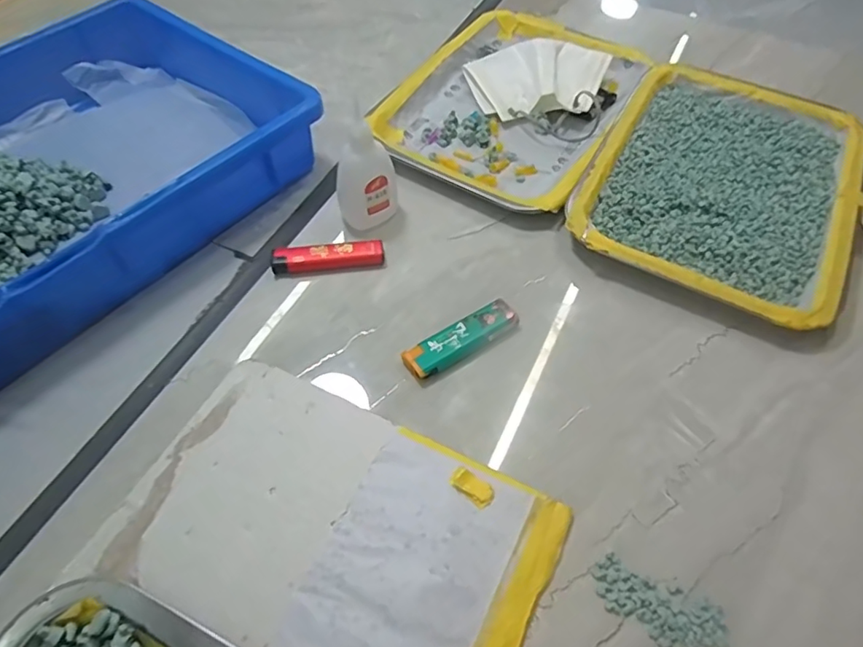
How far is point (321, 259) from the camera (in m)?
0.399
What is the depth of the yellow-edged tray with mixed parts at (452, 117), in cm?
50.1
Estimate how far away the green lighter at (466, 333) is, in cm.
36.4
